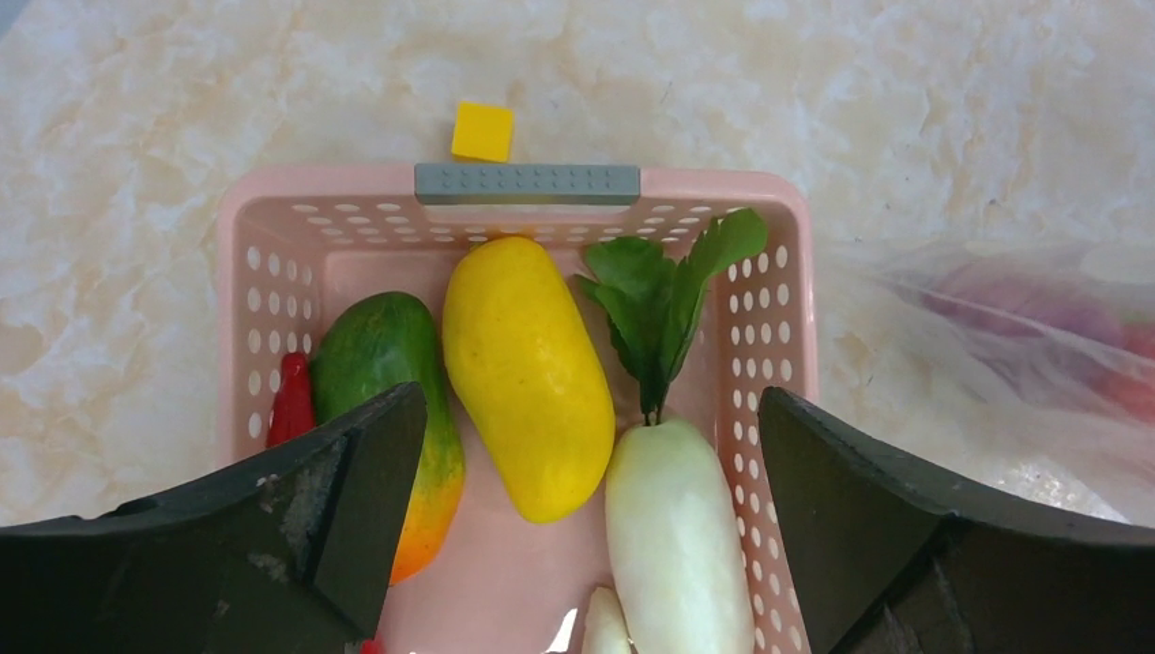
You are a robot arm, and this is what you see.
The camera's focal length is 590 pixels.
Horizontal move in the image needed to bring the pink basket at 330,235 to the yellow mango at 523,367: right.
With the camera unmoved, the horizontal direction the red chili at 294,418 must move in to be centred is right.
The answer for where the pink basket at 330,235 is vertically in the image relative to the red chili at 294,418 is up.
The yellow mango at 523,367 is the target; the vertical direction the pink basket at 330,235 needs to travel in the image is down.
